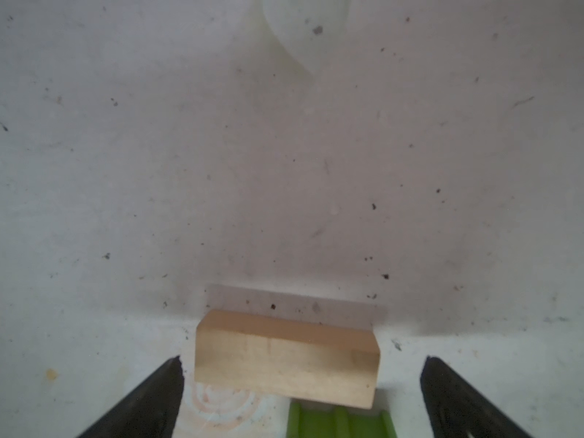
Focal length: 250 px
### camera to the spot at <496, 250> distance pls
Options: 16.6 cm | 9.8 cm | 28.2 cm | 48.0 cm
9.8 cm

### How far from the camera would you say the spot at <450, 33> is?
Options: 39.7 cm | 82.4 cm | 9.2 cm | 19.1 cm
9.2 cm

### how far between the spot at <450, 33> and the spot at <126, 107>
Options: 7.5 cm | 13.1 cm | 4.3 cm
13.1 cm

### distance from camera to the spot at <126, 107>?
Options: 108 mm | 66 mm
108 mm

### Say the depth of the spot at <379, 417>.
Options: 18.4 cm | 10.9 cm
10.9 cm

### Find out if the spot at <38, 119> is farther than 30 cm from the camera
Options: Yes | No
No

